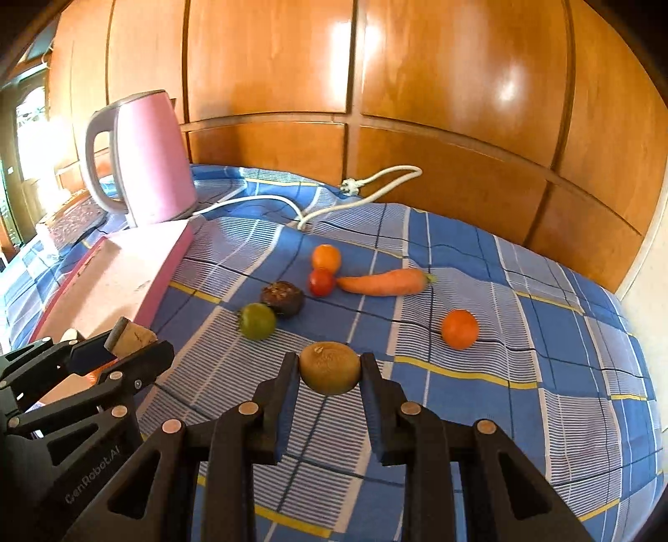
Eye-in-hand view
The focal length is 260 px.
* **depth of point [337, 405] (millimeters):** 181
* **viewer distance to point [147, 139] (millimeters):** 262
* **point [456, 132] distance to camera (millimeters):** 326
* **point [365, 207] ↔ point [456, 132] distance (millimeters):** 211
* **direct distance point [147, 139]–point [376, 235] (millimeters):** 385
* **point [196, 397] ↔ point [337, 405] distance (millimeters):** 111
